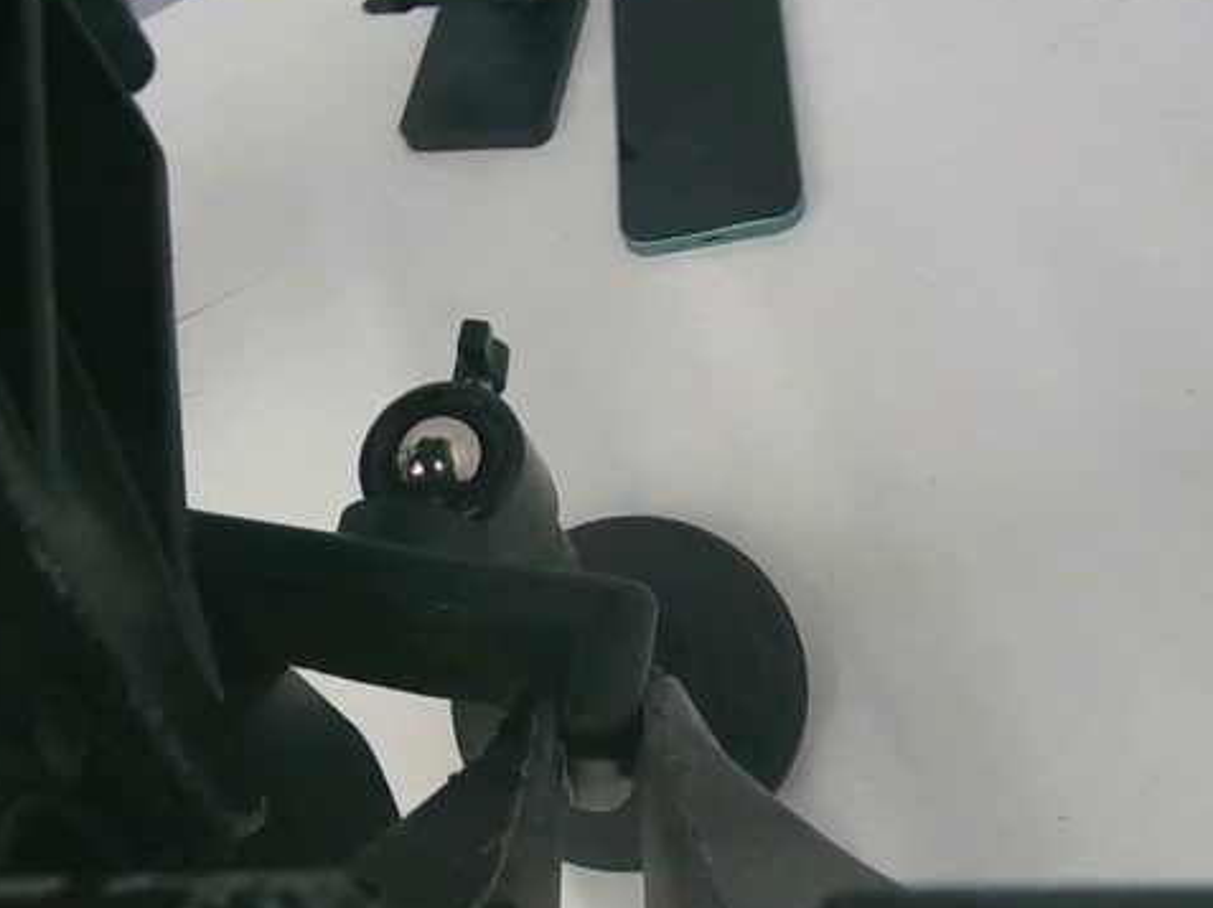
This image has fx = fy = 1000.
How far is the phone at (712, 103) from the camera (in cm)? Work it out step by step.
Physical size ≈ 6.8 cm
Endpoints: (620, 111), (790, 98)
Apparent size = √((790 - 620)² + (111 - 98)²) = 170 px
Distance = focal length × physical size / apparent size = 1000 × 6.8 / 170 = 40.0 cm
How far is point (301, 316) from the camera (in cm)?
41.4
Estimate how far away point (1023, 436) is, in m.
0.32
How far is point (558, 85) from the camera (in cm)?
41.5
